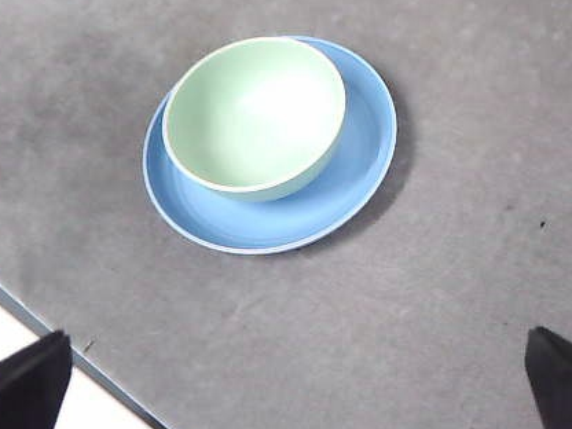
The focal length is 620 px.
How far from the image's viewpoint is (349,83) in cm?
49.4

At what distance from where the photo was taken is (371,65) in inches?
20.39

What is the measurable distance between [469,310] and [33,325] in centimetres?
31.8

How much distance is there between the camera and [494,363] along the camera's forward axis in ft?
1.277

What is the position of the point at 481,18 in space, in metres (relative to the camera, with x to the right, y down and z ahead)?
(0.164, -0.165, 0.515)

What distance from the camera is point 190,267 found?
465 millimetres

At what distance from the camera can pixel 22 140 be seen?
557mm

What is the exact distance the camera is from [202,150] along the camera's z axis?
1.568 ft

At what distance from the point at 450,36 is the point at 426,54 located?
27mm

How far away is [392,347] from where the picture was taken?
40.6 centimetres

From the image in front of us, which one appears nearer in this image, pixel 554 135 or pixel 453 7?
pixel 554 135

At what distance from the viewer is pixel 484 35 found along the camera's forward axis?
507 millimetres

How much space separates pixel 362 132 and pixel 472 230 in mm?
113

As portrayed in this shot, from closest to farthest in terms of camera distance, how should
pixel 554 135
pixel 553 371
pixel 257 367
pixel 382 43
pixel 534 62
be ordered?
pixel 553 371 → pixel 257 367 → pixel 554 135 → pixel 534 62 → pixel 382 43

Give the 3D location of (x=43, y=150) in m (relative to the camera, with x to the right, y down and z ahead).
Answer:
(-0.212, -0.056, 0.546)

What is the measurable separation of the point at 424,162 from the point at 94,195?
0.267m

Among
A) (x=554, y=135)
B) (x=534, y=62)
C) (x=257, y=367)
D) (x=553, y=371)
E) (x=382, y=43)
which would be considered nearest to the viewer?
(x=553, y=371)

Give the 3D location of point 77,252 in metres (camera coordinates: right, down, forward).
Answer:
(-0.163, 0.030, 0.491)

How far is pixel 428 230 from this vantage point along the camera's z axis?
0.438 m

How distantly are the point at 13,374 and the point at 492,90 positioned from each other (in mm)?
448

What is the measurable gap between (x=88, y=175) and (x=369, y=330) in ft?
0.888

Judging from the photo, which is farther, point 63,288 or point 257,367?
point 63,288

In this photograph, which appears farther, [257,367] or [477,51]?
[477,51]
